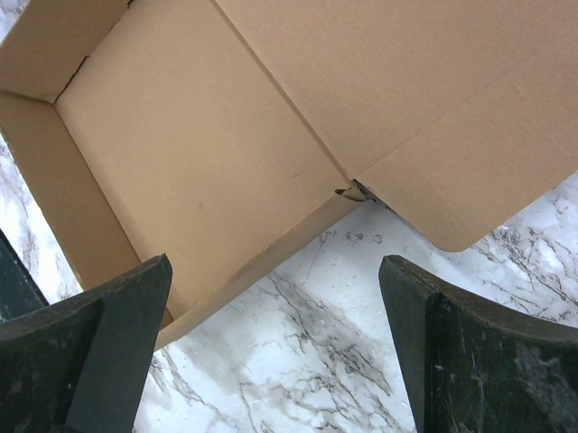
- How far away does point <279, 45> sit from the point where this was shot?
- 7.6 inches
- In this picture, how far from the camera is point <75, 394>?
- 3.2 inches
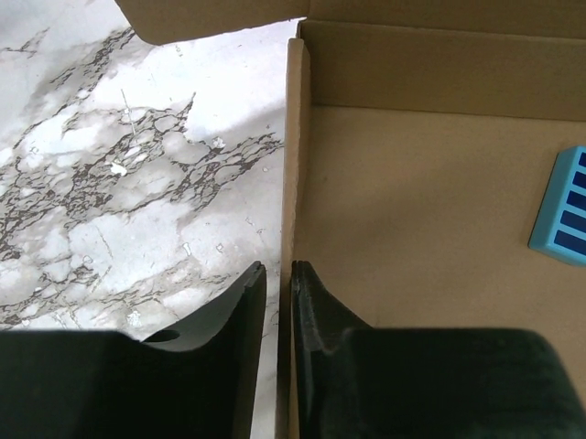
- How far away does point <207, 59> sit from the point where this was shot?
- 7.9 inches
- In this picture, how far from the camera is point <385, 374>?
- 1.2 inches
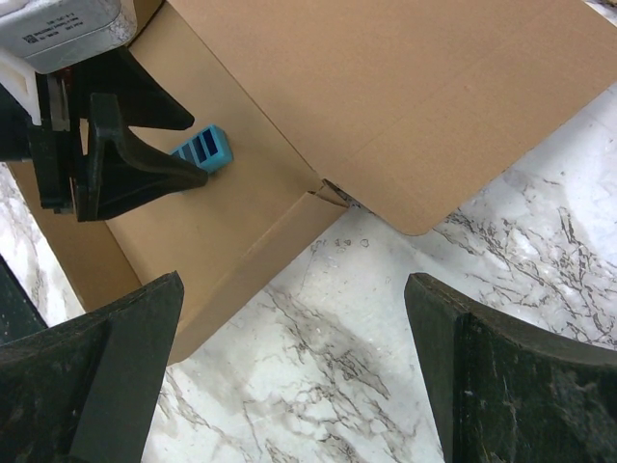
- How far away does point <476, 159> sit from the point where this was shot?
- 7.5 inches
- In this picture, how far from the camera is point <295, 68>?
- 8.8 inches
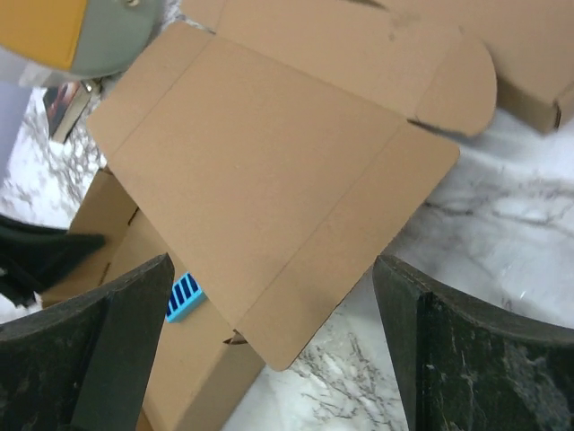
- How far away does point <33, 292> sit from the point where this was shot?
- 14.9 inches
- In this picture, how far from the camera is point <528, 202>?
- 8.2 inches
